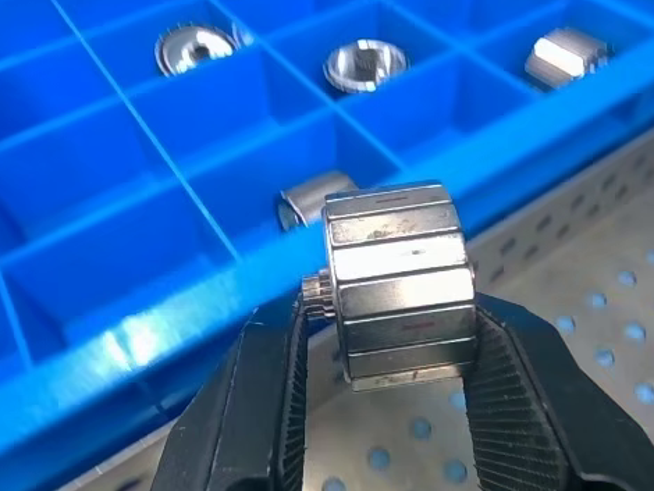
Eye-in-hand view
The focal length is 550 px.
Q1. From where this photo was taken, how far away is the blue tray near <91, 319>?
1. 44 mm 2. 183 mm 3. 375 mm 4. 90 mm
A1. 2

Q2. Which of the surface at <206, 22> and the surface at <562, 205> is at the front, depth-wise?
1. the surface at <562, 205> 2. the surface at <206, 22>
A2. 1

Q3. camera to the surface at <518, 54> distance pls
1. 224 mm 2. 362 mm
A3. 1

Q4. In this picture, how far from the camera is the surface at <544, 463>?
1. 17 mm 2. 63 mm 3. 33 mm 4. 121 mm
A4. 2

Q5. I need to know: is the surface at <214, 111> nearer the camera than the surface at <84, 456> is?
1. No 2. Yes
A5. 1

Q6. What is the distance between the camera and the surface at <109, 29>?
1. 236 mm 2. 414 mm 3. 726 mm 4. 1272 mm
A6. 1

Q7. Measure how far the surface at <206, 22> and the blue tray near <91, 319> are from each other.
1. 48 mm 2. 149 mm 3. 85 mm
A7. 2

